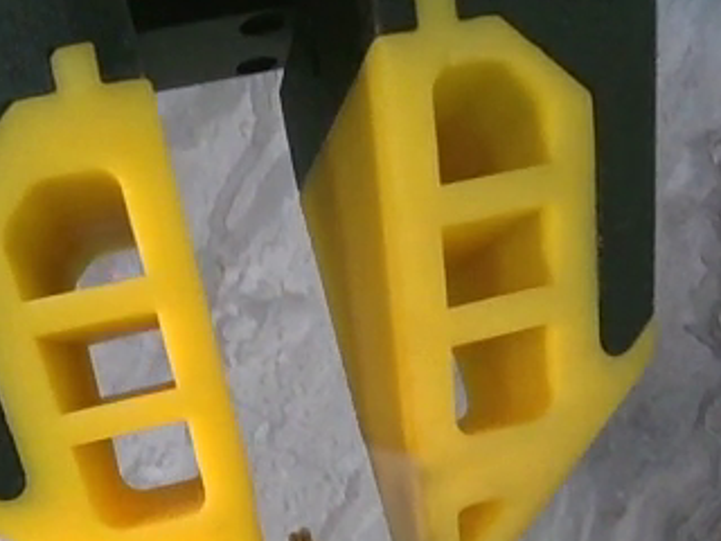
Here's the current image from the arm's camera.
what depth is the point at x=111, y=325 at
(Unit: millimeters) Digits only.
78
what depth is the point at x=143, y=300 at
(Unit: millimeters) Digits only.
77
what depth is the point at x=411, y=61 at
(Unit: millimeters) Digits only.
79
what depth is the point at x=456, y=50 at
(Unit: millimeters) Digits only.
79
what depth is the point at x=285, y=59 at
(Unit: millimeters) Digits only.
128
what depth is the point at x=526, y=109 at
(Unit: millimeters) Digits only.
84
